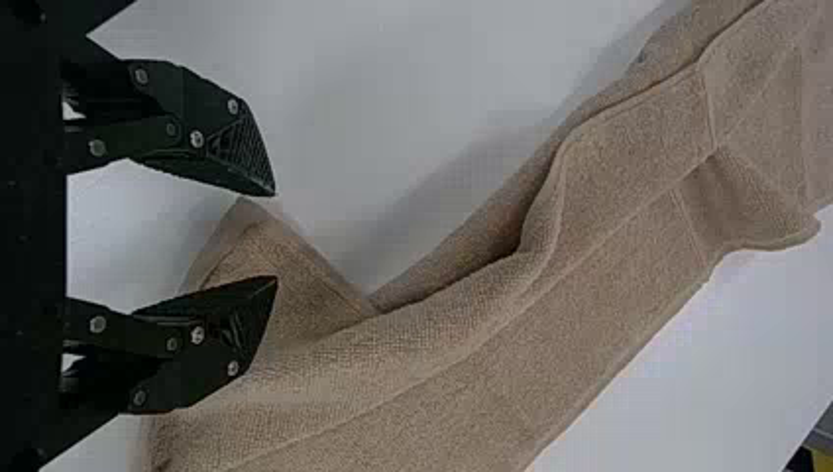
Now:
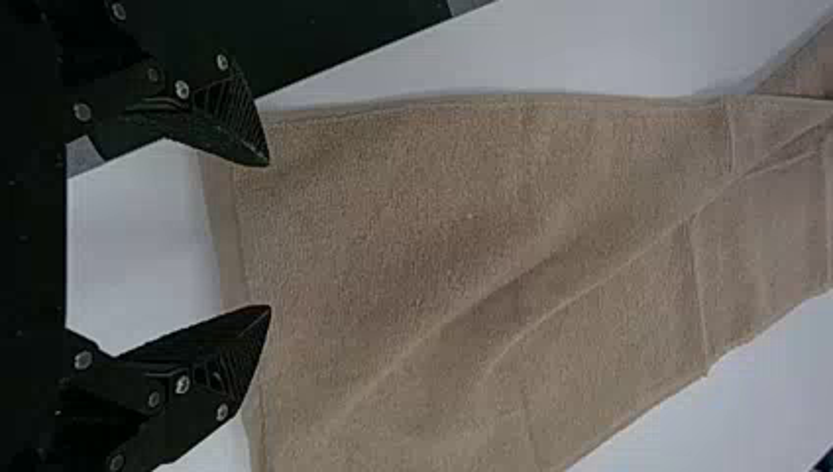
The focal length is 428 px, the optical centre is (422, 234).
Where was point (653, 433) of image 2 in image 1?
[700, 319]
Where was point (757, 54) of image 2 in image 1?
out of view
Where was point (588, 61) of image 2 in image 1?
out of view
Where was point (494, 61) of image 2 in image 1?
out of view
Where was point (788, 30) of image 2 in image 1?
out of view
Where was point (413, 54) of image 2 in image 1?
out of view
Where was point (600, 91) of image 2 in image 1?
out of view
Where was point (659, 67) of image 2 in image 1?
out of view
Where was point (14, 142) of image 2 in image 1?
on the gripper
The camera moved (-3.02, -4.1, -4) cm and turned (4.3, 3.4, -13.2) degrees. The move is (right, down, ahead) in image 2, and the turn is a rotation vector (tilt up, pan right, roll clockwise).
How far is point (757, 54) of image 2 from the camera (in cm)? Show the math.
Same point in image 1: out of view, so can't triangulate
Estimated depth ≈ 37.4 cm
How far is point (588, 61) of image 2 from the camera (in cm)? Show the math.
Same point in image 1: out of view, so can't triangulate
Estimated depth ≈ 30.6 cm
